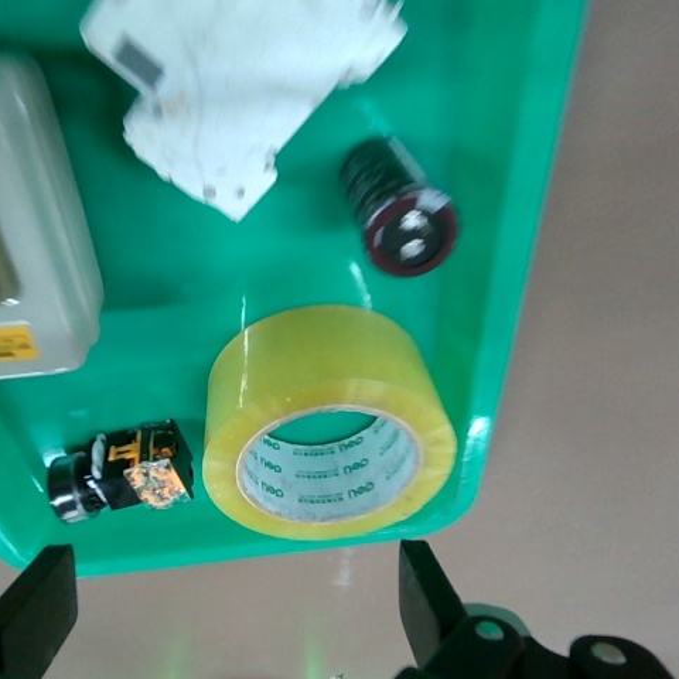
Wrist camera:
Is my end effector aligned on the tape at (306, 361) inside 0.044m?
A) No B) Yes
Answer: A
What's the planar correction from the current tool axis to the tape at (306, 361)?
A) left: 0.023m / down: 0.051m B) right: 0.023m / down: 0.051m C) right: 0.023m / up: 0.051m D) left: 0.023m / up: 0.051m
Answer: C
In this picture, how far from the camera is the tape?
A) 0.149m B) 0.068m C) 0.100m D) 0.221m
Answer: D
